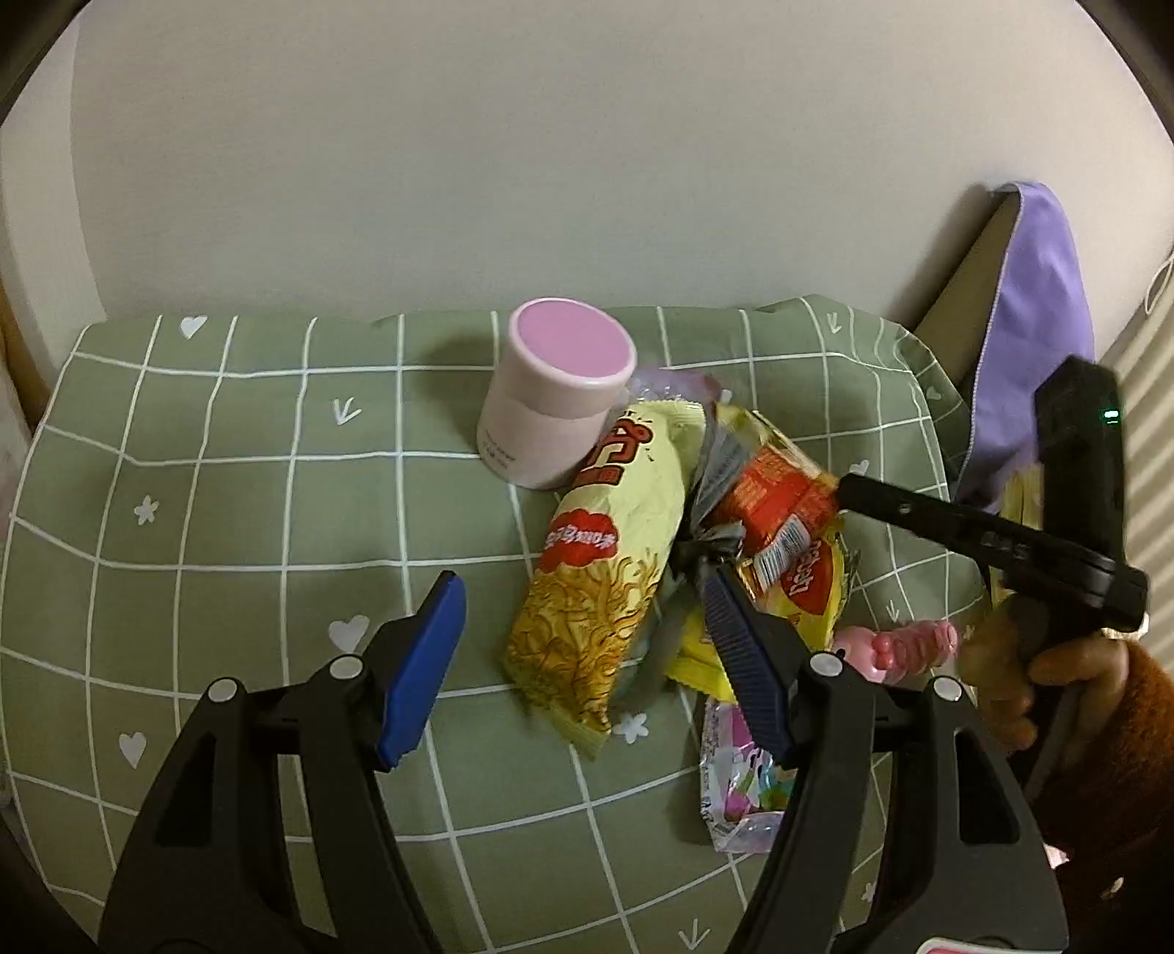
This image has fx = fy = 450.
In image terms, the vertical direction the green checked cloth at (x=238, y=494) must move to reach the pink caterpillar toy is down.
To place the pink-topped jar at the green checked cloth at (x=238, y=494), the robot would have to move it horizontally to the left in the image.
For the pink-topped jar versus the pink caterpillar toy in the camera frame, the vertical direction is up.
